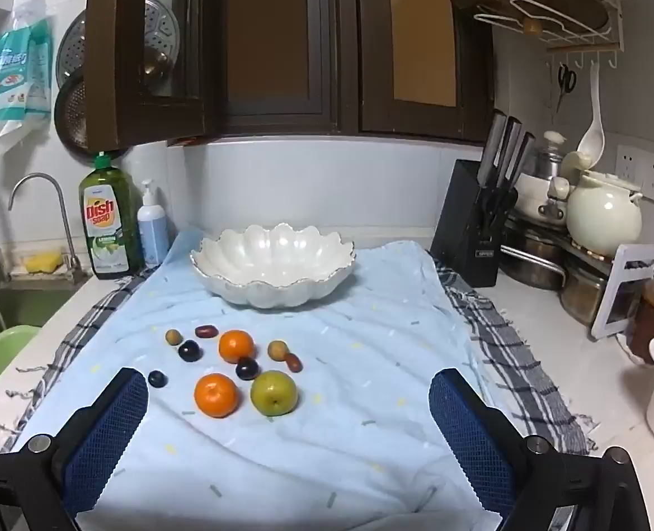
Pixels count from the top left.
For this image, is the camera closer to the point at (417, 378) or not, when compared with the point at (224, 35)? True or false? true
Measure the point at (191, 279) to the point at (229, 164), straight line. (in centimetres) 24.6 cm
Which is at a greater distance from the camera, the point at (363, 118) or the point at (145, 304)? the point at (363, 118)
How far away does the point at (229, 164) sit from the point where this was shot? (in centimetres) 66.2 cm
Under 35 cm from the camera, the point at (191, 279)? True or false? false
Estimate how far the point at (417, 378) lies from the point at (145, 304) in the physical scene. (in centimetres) 43.3 cm
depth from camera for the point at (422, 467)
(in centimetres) 26.1 cm
